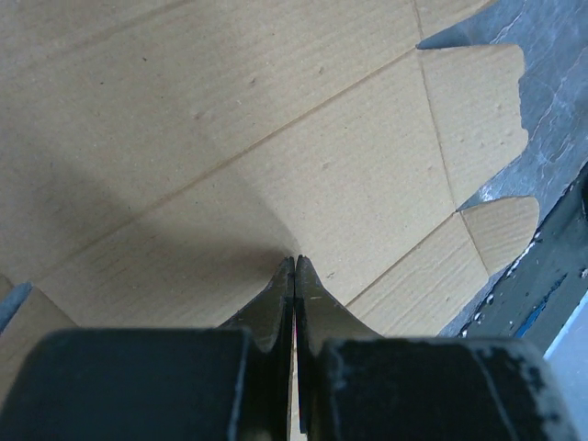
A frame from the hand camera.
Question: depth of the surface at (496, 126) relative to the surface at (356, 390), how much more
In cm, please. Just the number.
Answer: 17.1

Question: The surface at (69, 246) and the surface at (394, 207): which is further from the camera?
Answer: surface at (394, 207)

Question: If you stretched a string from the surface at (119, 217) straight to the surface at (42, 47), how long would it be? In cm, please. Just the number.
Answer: 5.1

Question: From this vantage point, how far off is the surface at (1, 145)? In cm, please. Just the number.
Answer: 9.7

